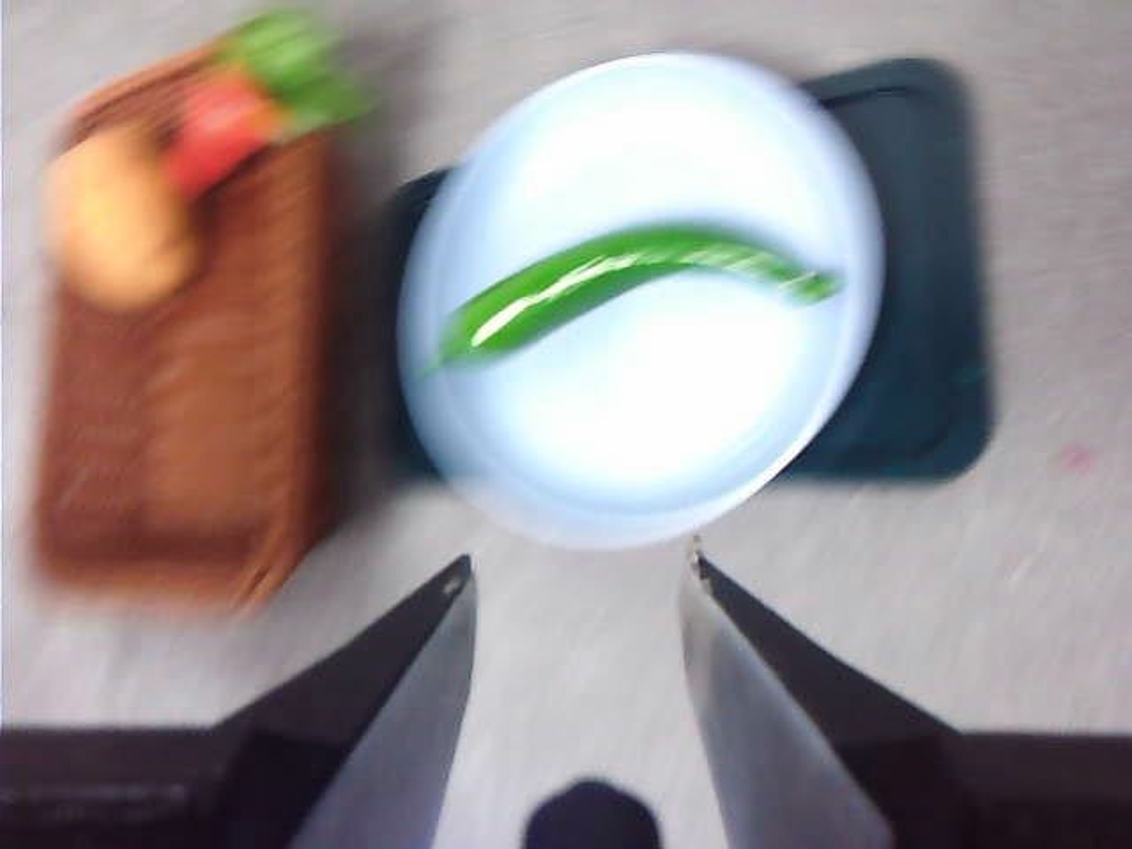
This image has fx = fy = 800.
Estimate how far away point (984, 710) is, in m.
0.27
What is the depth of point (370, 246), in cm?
42.4
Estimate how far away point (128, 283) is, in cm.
42.9
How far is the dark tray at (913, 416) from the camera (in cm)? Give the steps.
Real span ≈ 15.8 cm
Opposite edges: (885, 477), (906, 58)
Span in pixels = √((906 − 885)² + (477 − 58)²) = 420 px
Distance = focal length × real span ÷ span in pixels = 800 × 15.8 ÷ 420 = 30.1 cm
